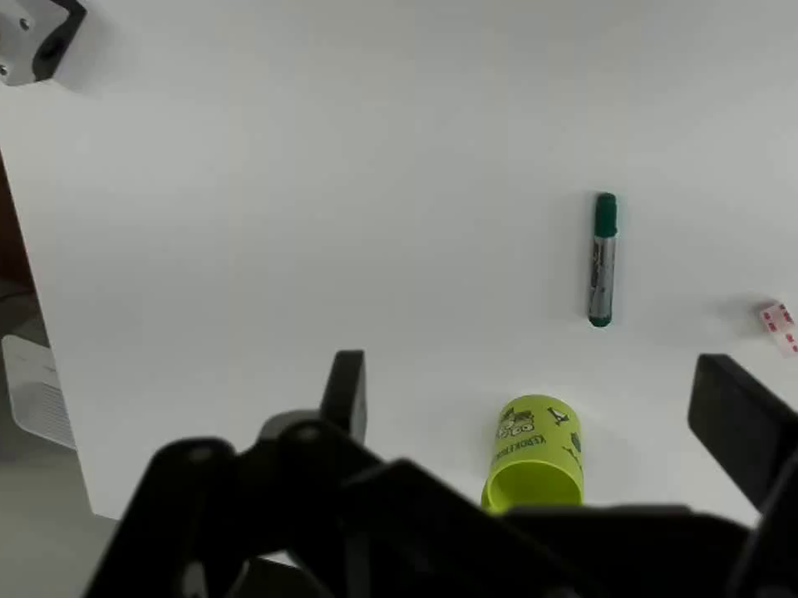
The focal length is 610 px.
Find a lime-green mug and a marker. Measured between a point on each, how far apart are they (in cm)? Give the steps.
Lime-green mug: at (538, 458), depth ≈ 53.4 cm
Marker: at (604, 223), depth ≈ 49.7 cm
Gap across the image ≈ 20.7 cm
Depth gap = 53.4 - 49.7 = 3.7 cm
Total distance = sqrt(gap across the image^2 + depth gap^2) = sqrt(20.7^2 + 3.7^2) = 21.0 cm
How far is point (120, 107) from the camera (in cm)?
55.6
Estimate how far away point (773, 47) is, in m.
0.427
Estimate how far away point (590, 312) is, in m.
0.539
